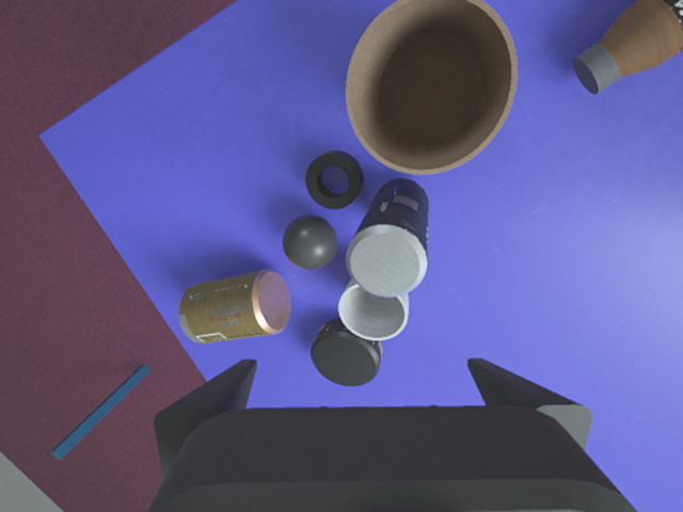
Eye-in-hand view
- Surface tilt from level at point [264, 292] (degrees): 90 degrees
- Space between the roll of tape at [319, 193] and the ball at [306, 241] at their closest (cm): 1.0 cm
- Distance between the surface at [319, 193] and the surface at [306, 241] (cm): 5.1 cm
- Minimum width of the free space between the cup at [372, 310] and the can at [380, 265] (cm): 3.3 cm
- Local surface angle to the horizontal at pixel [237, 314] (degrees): 16 degrees
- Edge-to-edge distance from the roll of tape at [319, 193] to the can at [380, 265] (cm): 1.6 cm
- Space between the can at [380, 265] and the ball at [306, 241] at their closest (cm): 4.1 cm
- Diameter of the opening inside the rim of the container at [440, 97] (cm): 8.6 cm
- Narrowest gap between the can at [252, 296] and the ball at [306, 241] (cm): 3.8 cm
